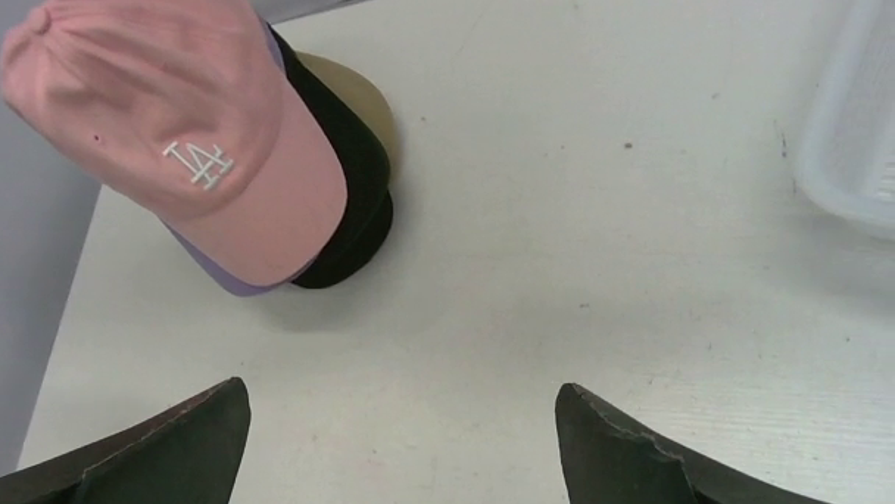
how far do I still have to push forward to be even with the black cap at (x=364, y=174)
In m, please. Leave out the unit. 0.318
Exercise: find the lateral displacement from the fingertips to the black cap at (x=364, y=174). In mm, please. left: 45
